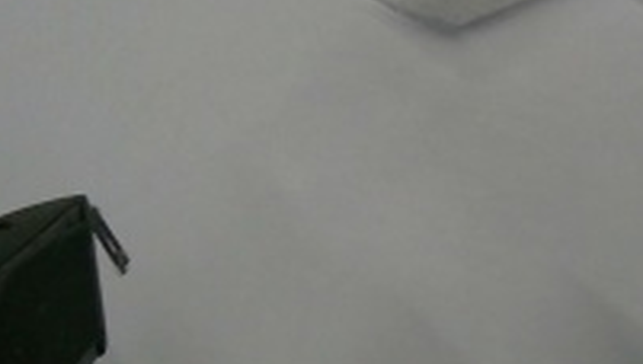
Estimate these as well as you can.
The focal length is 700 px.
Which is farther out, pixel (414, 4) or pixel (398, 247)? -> pixel (414, 4)
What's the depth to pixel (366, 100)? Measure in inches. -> 6.4 inches
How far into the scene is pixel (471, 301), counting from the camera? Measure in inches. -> 5.2 inches
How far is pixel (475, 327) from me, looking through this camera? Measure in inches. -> 5.1 inches
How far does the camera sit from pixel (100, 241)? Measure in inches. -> 6.1 inches
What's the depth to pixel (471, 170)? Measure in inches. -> 5.8 inches
